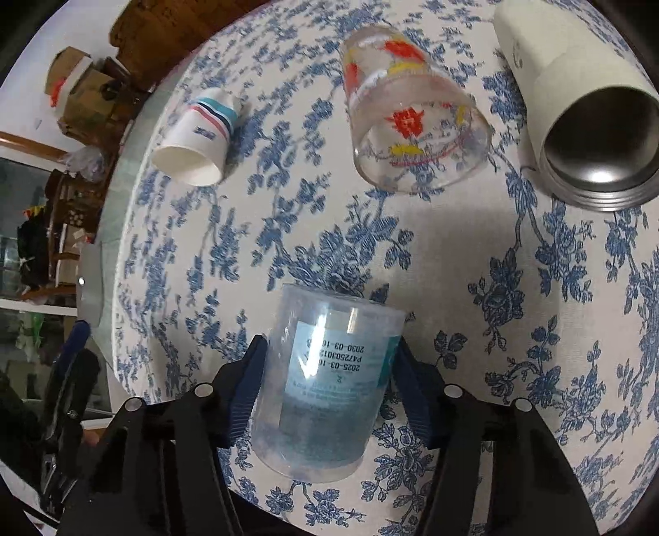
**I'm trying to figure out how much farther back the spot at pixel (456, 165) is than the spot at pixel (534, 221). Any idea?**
2.1 cm.

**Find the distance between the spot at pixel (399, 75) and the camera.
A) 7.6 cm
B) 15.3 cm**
A

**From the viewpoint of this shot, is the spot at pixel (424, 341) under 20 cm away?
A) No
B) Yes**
B

